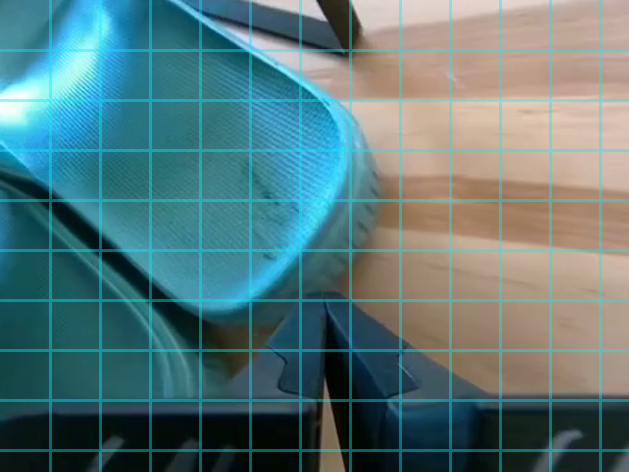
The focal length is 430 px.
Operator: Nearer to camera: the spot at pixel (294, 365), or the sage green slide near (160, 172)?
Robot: spot at pixel (294, 365)
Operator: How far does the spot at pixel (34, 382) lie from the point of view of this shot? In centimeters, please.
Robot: 14
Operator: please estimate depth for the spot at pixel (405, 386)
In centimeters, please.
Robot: 6
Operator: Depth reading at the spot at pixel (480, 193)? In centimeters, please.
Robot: 13
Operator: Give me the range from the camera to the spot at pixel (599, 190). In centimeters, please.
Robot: 12
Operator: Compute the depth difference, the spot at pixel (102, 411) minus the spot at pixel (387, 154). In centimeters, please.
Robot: -11
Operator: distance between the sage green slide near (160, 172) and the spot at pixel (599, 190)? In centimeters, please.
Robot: 13
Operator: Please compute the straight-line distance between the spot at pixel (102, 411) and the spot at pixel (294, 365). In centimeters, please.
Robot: 4
